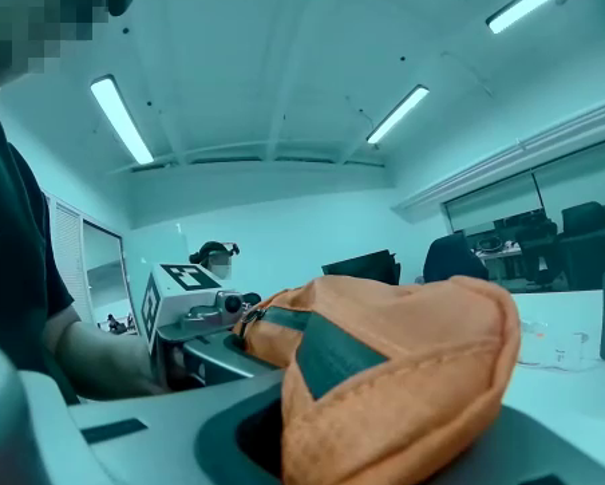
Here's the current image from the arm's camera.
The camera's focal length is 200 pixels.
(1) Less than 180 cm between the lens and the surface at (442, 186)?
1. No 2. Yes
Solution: 1
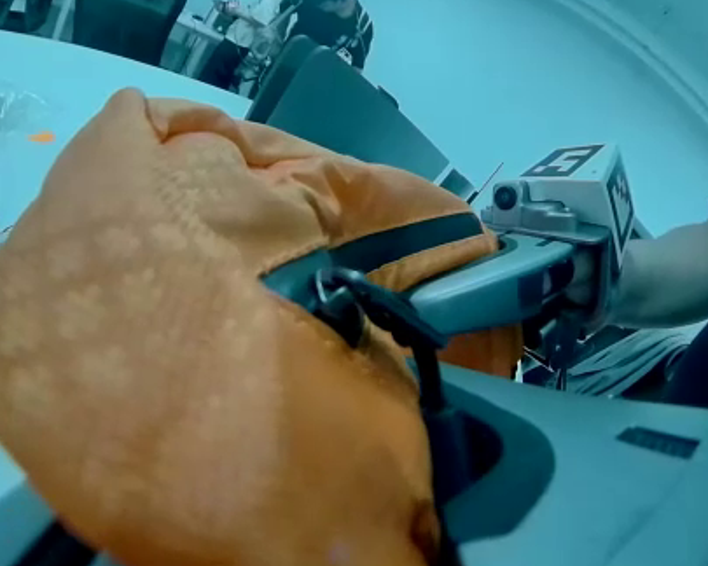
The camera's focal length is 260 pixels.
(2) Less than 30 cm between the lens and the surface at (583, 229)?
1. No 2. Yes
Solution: 2
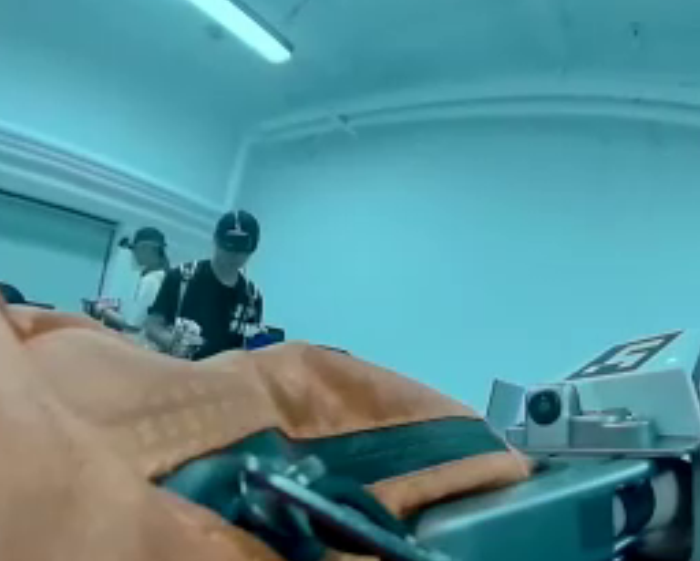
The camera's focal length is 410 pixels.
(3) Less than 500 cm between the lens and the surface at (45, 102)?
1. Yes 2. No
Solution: 1
